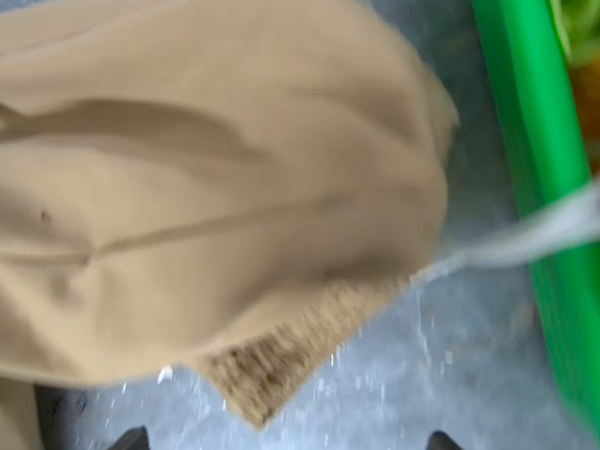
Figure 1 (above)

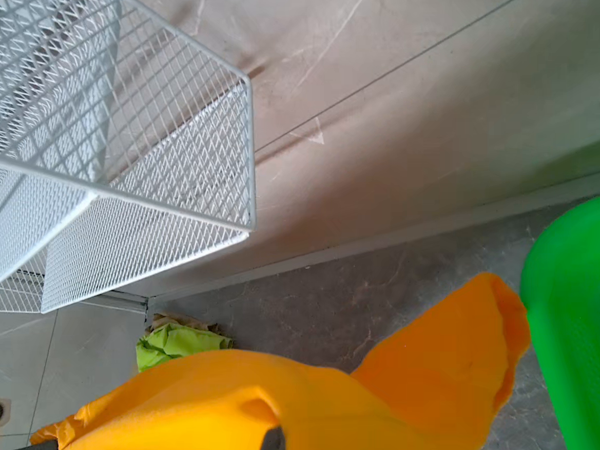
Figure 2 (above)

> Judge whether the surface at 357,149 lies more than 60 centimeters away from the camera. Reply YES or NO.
NO
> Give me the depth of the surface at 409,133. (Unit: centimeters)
Approx. 30.5 centimeters
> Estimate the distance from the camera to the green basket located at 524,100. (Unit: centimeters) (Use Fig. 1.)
Approx. 13.5 centimeters
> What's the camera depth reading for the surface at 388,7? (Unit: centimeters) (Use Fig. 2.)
Approx. 20.8 centimeters
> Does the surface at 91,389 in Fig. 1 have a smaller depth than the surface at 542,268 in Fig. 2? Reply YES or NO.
YES
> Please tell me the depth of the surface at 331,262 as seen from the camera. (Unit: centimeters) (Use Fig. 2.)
Approx. 51.3 centimeters
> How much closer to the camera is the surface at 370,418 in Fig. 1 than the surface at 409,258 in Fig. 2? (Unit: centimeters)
22.8 centimeters
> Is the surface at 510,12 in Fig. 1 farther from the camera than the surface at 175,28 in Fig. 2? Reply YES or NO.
NO
